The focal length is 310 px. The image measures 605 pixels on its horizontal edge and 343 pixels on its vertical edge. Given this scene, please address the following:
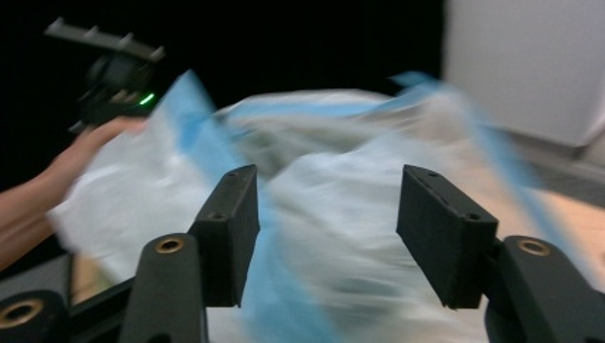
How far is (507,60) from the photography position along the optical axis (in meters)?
1.546

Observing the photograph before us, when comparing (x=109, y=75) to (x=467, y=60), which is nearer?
(x=109, y=75)

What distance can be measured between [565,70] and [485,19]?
435mm

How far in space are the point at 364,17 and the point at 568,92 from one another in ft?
3.260

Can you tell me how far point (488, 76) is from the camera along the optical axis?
5.405ft

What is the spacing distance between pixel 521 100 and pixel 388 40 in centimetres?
75.5

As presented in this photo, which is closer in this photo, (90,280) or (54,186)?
(54,186)

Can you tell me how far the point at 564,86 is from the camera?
1413mm

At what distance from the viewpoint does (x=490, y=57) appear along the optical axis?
63.14 inches

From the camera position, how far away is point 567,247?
372 millimetres

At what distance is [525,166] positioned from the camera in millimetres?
1506

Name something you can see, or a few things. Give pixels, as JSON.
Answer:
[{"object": "bag", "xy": [356, 207]}]

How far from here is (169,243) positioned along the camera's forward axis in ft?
0.231

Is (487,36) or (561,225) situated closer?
(561,225)

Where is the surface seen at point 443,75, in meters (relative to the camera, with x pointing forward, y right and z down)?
(1.835, 0.839, -0.569)

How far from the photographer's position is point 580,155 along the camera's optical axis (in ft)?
4.766

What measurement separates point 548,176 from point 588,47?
1.831 ft

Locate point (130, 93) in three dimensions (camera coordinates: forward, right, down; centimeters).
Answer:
(31.8, -17.6, -8.0)
